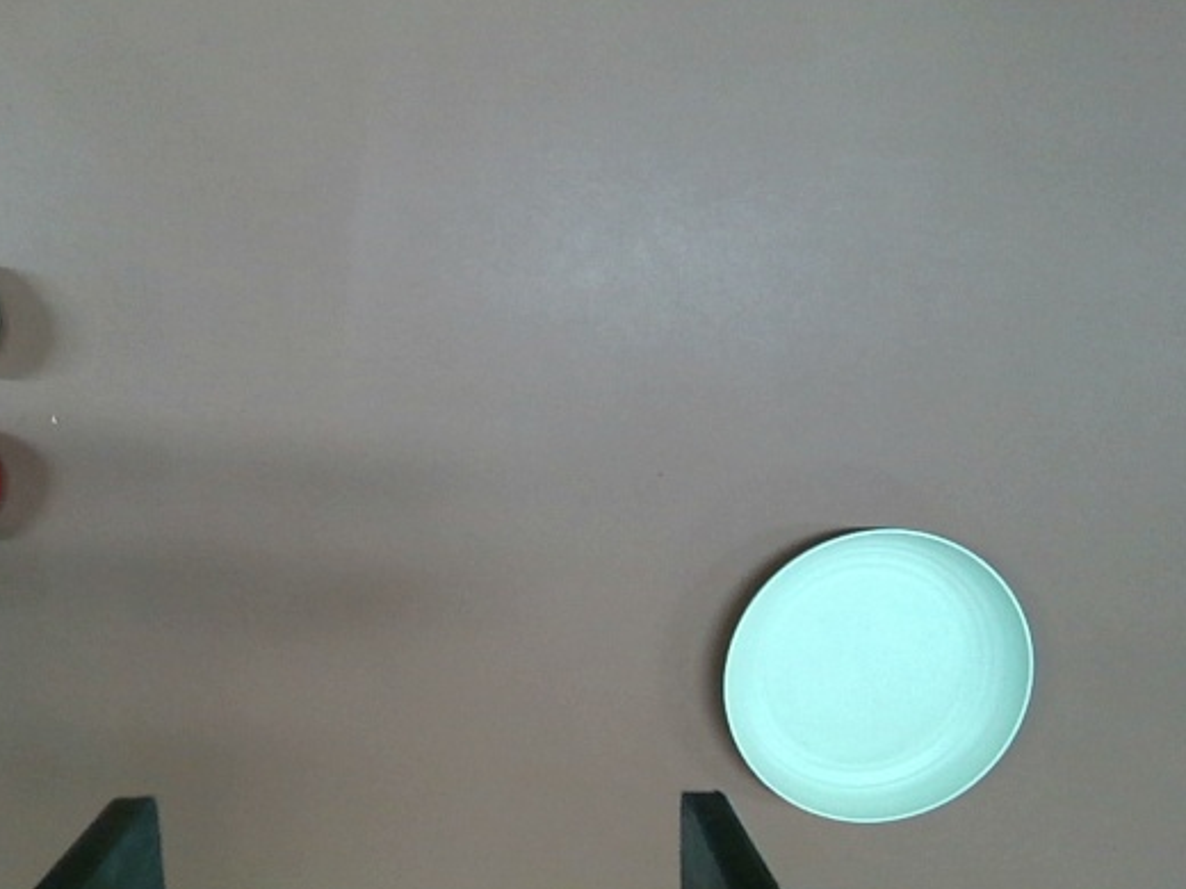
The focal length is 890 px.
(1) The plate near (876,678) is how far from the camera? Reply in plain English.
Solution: 0.660 meters.
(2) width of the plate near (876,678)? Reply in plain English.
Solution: Approximately 0.227 meters.
